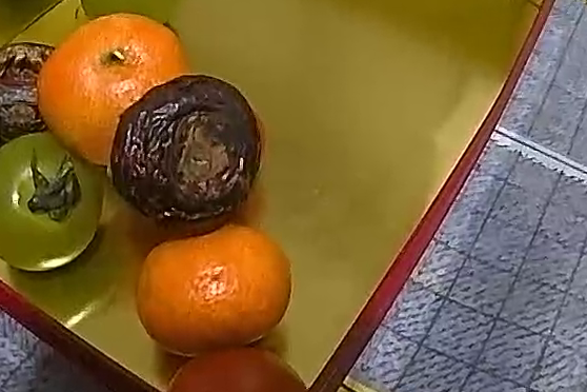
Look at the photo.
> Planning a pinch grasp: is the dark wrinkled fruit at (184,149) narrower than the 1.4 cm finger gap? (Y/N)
N
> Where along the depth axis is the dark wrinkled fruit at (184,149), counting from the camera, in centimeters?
13.5 cm
